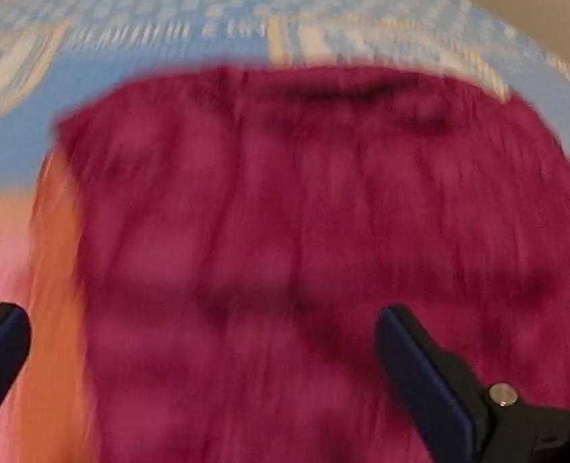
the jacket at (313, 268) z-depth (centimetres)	22.7
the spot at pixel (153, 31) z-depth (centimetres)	49.1
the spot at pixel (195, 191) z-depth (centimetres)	23.4
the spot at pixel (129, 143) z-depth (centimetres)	25.0
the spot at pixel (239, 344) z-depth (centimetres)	18.9
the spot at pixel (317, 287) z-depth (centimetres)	22.0
